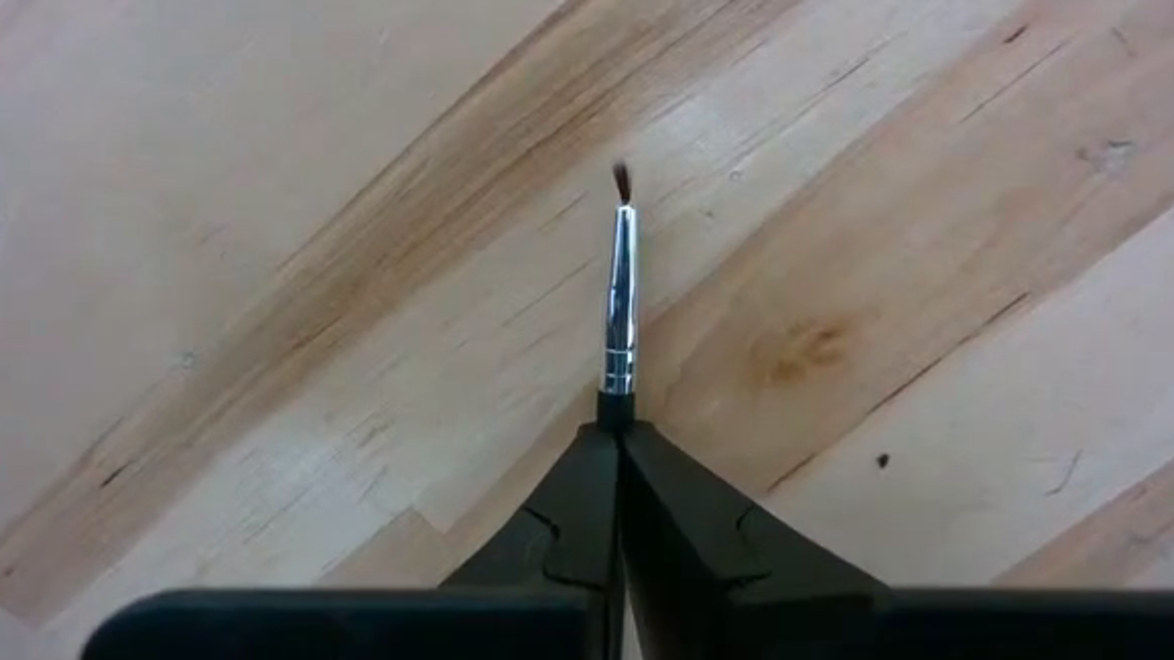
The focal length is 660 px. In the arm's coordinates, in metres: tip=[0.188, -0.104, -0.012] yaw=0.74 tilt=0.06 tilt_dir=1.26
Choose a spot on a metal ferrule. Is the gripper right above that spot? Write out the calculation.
Metal ferrule: pixel (616, 376)
Going straight down, the gripper lands at: (613, 436)
Gap right in the picture ≈ 0.000 m
Gap up in the picture ≈ 0.012 m
Picture right, in the arm's axes = (cos(yaw), sin(yaw)) = (cos(0.74), sin(0.74)) = (0.738, 0.674)
Picture up, in the arm's axes = (-sin(yaw), cos(yaw)) = (-0.674, 0.738)
Move = gap right * picture right + gap up * picture up = 0.000 * (0.738, 0.674) + 0.012 * (-0.674, 0.738) = (-0.008, 0.009) m
New position = tip + move = (0.188, -0.104) + (-0.008, 0.009) = (0.180, -0.095) m
Distance to move = sqrt((-0.008)^2 + 0.009^2) = 0.012 m
Lined up (within 0.02 m)? 0.012 < 0.02, so yes
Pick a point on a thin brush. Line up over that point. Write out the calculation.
Thin brush: pixel (616, 309)
Going straight down, the gripper lands at: (613, 436)
Gap right in the picture ≈ 0.000 m
Gap up in the picture ≈ 0.023 m
Picture right, in the arm's axes = (cos(yaw), sin(yaw)) = (cos(0.74), sin(0.74)) = (0.738, 0.674)
Picture up, in the arm's axes = (-sin(yaw), cos(yaw)) = (-0.674, 0.738)
Move = gap right * picture right + gap up * picture up = 0.000 * (0.738, 0.674) + 0.023 * (-0.674, 0.738) = (-0.016, 0.017) m
New position = tip + move = (0.188, -0.104) + (-0.016, 0.017) = (0.172, -0.087) m
Distance to move = sqrt((-0.016)^2 + 0.017^2) = 0.023 m
Lined up to begin with (within 0.02 m)? 0.023 >= 0.02, so no
